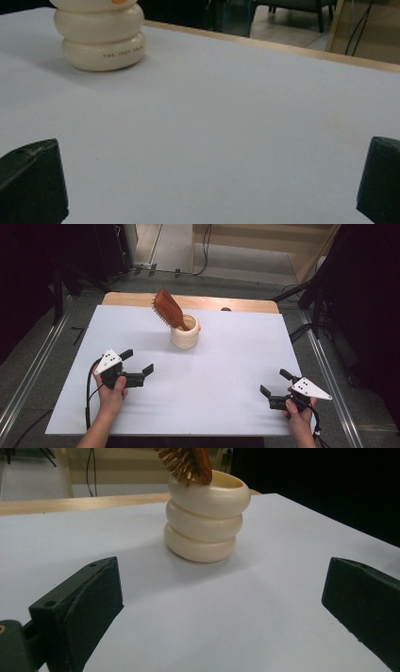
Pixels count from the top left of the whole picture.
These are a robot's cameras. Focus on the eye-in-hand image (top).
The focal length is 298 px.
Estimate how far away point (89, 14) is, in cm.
31.5
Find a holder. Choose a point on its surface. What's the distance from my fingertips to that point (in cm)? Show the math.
Where the fingertips would meet: at (214, 171), depth ≈ 11.2 cm
Holder: at (101, 32), depth ≈ 32.4 cm
Forward = object depth - fingertip depth = 32.4 - 11.2 = 21.2 cm
Right of the fingertips ≈ -10.6 cm
Down from the fingertips ≈ -14.0 cm
Distance = sqrt(forward^2 + right^2 + down^2) = sqrt(21.2^2 + (-10.6)^2 + (-14.0)^2) = 27.5 cm
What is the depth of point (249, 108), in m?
0.28
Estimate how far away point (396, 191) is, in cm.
7.9
